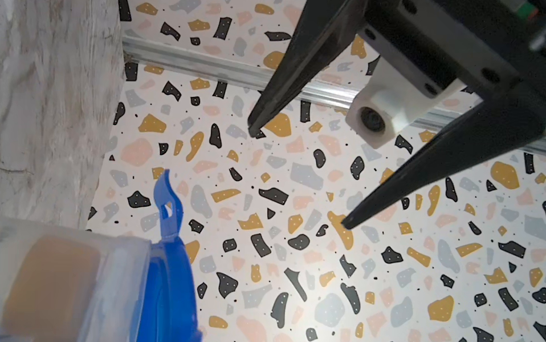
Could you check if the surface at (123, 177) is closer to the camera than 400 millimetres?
nope
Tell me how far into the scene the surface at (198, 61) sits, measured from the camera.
roughly 79.1 centimetres
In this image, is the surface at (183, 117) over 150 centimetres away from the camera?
nope
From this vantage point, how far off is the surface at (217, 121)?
roughly 78.9 centimetres
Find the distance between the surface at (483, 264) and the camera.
roughly 86.3 centimetres
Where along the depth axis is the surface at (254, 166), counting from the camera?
roughly 78.1 centimetres
